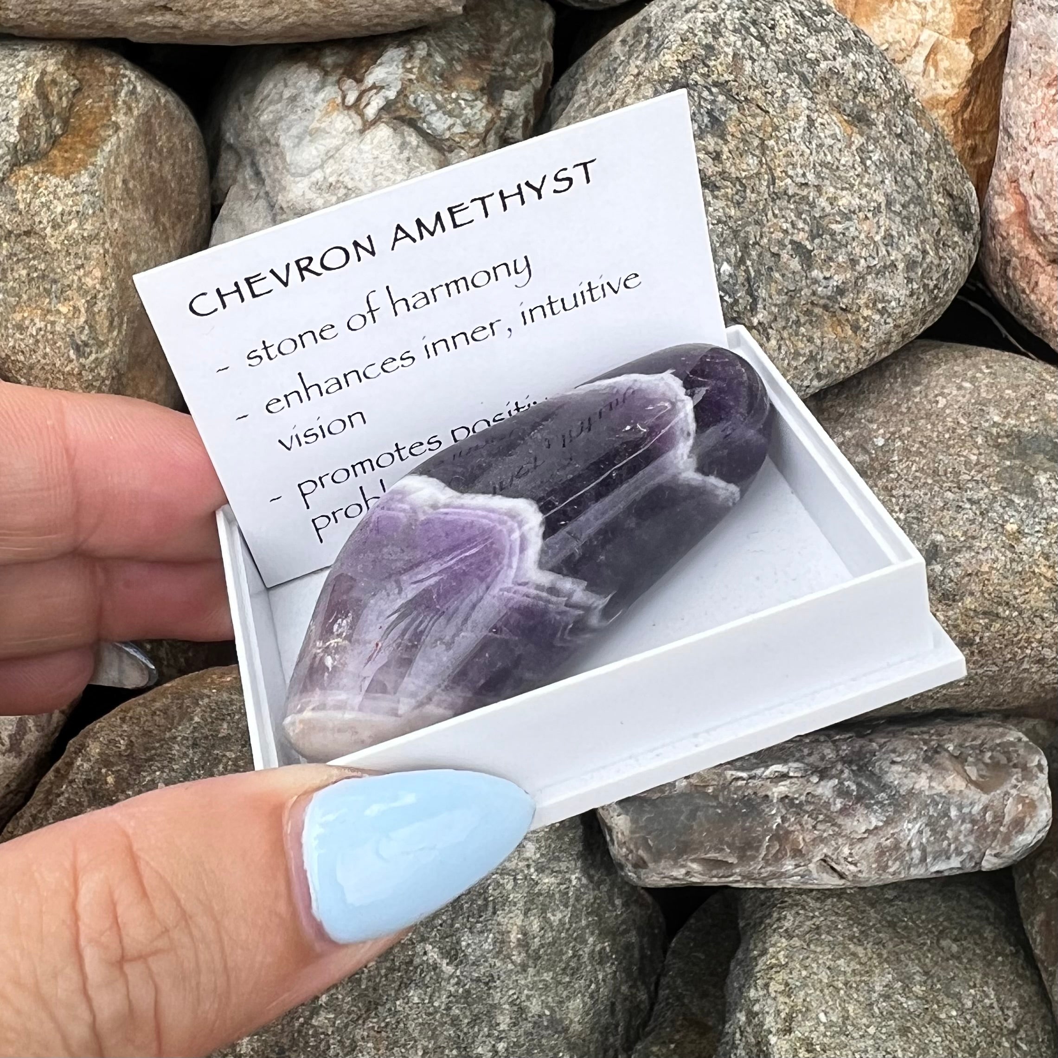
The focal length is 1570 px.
Not the pixel distance, the real one: how far is the chevron amethyst stone near 525,548 from the white card near 432,315 (inches)? No need to be exact. Format: JSON

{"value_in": 1}

Checking: how far is the white card near 432,315 from my camera right now (inches)? No need to be exact. Format: JSON

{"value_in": 6}

Along the viewing direction, how far away is the white gift box (inches)? No need to be exact. Format: JSON

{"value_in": 5}

Does the chevron amethyst stone near 525,548 sit beyond the 9 in mark from the camera? Format: JSON

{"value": false}

which one is more distant the spot at pixel 253,353 or the spot at pixel 803,253
Format: JSON

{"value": "spot at pixel 803,253"}

please estimate depth for the spot at pixel 183,519
In inches, please. No need to be exact. Format: JSON

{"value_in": 7}

